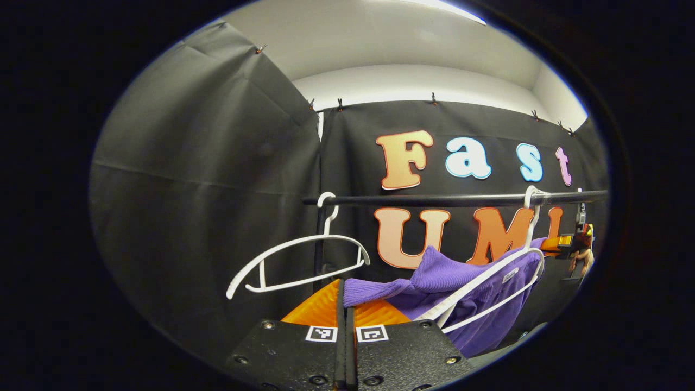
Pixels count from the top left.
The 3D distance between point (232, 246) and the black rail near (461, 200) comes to 475 mm.
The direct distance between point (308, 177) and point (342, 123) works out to 433 mm.
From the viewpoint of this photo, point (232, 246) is 347 mm away.
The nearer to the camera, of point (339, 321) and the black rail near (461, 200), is point (339, 321).
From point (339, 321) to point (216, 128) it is 479 mm.
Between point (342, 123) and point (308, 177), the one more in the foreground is point (308, 177).
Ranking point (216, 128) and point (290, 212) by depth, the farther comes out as point (290, 212).
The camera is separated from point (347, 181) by 852 mm.
